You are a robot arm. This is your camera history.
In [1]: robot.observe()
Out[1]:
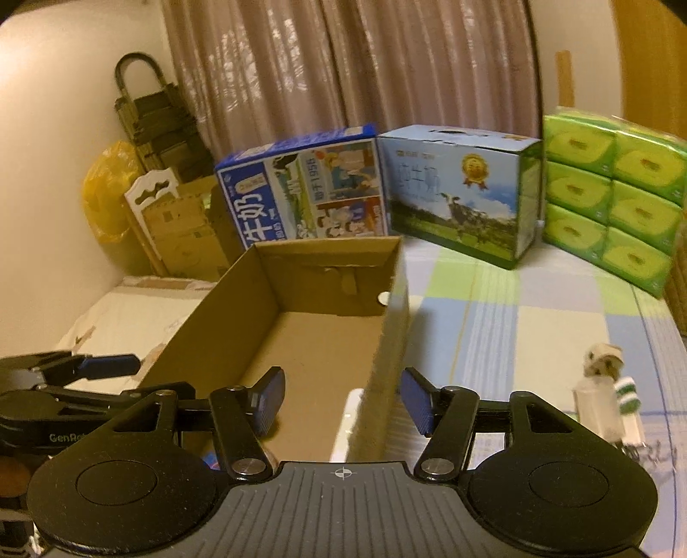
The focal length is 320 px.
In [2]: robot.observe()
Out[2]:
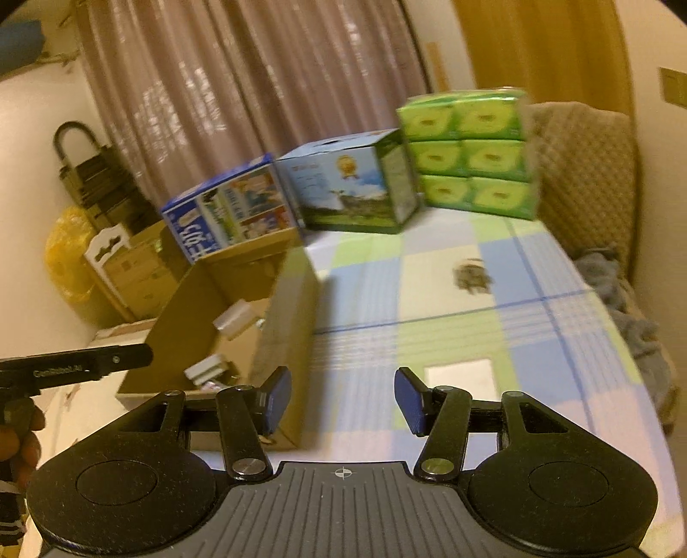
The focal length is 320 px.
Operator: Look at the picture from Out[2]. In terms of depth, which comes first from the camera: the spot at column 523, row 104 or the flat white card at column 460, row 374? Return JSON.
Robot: {"value": "flat white card at column 460, row 374"}
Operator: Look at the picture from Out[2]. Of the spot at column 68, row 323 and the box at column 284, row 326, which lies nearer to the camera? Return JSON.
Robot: {"value": "box at column 284, row 326"}
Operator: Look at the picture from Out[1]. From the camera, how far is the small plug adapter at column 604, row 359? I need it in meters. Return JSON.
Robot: {"value_m": 0.270}
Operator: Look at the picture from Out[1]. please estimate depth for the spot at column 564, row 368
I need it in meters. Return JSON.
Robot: {"value_m": 0.319}
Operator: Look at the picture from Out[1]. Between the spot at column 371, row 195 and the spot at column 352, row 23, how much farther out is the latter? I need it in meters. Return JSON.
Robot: {"value_m": 0.502}
